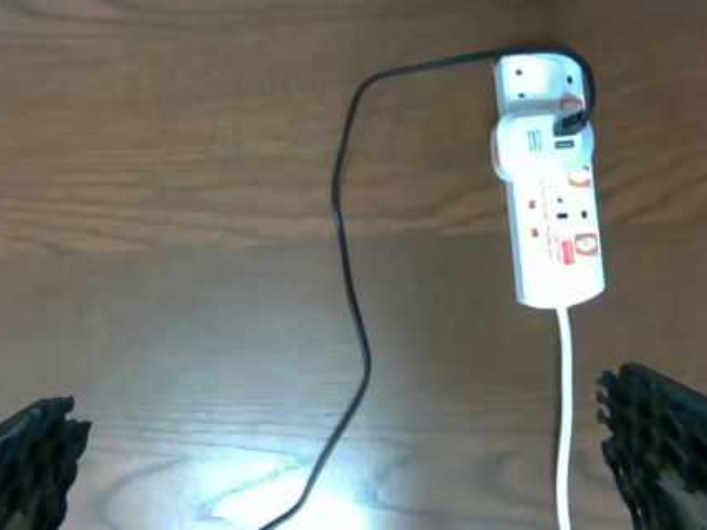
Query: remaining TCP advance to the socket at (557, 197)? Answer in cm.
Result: 32.5cm.
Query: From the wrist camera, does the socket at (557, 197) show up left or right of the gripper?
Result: Right.
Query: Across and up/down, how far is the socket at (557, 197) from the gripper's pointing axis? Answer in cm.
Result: Right 18.5cm, down 8.2cm.
